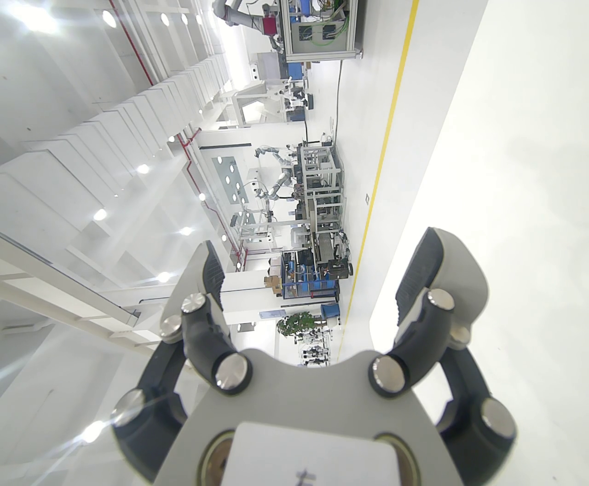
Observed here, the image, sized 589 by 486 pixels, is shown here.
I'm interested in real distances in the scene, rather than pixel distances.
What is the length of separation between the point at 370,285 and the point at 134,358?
18.625ft

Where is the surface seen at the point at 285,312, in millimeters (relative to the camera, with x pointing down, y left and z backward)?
(2471, 762, -5911)

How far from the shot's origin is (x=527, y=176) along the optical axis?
0.19 meters

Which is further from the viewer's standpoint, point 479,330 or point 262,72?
point 262,72

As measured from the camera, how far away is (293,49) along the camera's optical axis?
7.710ft

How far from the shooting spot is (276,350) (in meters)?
6.80

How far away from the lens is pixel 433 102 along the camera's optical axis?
56.09 inches

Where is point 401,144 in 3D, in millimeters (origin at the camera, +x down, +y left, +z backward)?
(-759, -820, -1865)

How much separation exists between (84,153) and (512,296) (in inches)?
146.62

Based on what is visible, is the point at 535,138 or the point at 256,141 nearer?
the point at 535,138

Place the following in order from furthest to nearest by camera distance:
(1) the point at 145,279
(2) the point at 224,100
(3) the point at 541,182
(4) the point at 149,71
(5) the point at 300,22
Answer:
(2) the point at 224,100 → (1) the point at 145,279 → (4) the point at 149,71 → (5) the point at 300,22 → (3) the point at 541,182

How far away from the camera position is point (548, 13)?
164mm

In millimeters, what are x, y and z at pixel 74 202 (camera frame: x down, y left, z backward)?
(-299, 2892, -2492)

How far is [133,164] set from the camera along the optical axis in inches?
116.12

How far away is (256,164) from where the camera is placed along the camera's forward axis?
5.83 m

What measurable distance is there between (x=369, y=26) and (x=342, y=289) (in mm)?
4789

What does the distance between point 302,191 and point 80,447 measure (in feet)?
18.43

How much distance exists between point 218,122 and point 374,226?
5.25m

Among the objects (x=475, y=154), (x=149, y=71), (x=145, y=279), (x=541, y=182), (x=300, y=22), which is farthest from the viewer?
(x=145, y=279)

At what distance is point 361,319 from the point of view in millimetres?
3642

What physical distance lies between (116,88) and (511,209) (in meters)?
4.17

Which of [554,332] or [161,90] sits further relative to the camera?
[161,90]

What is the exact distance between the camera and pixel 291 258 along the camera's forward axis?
18.345ft
